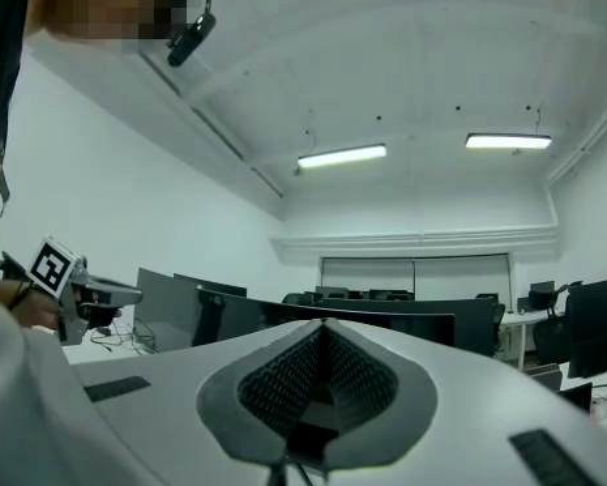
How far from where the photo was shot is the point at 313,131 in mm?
2693

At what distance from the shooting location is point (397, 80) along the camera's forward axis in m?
1.671

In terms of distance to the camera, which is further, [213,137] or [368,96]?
[213,137]

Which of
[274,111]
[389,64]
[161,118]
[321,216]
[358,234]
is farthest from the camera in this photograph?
[321,216]

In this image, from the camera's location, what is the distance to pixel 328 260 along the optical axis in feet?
13.595

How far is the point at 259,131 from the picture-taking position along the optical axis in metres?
2.849

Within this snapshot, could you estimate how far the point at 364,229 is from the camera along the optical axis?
11.439ft

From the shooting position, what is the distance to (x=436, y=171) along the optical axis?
2936 millimetres

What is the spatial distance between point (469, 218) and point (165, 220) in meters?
4.423

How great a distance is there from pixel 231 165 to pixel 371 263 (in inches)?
123.66

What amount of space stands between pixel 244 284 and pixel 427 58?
399.1 centimetres

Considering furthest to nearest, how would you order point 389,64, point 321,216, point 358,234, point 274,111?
point 321,216 > point 358,234 > point 274,111 > point 389,64

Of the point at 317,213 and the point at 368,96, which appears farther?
the point at 317,213

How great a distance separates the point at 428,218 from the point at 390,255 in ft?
3.213

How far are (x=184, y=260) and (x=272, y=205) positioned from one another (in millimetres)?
2196

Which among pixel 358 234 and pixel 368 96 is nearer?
pixel 368 96

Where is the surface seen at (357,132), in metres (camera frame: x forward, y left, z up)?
(2.568, -0.776, 1.628)

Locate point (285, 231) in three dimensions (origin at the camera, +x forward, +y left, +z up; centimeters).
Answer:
(426.8, 39.7, 23.5)

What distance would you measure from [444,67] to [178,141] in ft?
11.064

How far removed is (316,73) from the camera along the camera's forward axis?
1814 millimetres

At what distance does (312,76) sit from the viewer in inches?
73.12

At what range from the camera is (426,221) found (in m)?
2.989

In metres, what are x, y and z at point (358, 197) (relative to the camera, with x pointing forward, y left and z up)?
(3.629, -1.055, 0.862)
